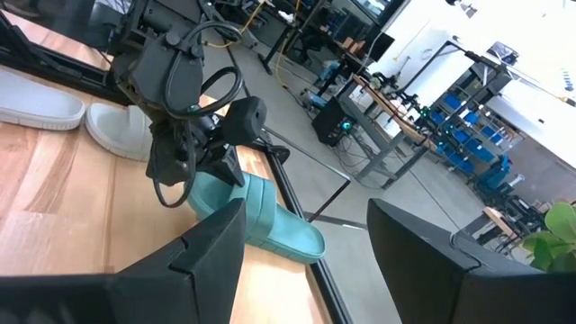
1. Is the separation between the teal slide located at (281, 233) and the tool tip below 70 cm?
yes
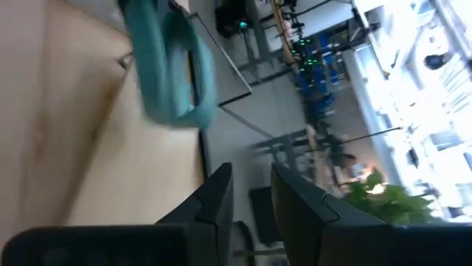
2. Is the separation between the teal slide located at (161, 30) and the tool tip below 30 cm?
yes
